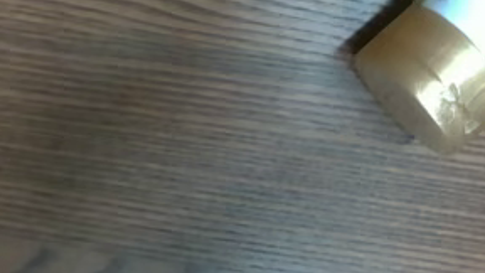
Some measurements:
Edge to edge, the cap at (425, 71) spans 5cm.
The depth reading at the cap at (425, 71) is 17cm.
